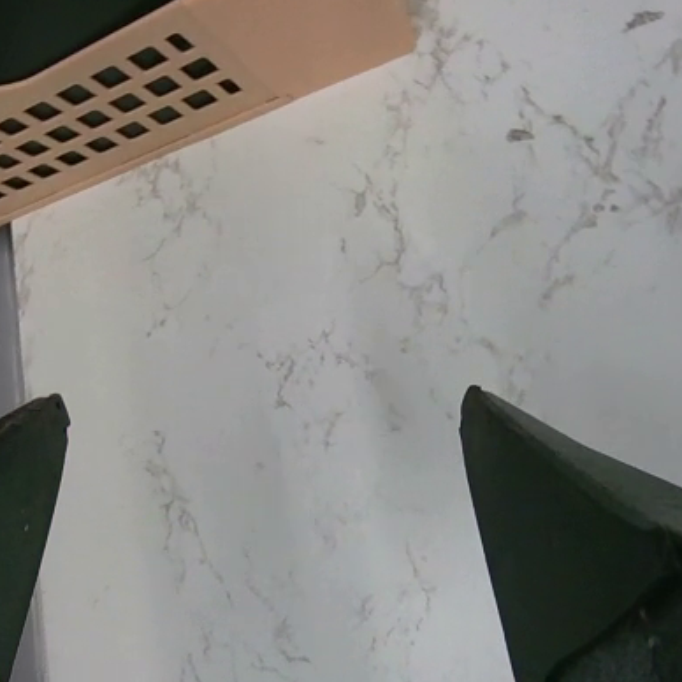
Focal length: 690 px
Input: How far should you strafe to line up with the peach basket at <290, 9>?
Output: 1.1 cm to the right
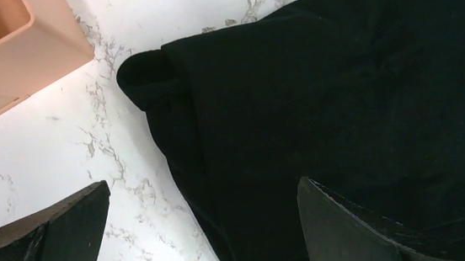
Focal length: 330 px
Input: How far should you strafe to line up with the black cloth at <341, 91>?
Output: 9.4 cm to the right
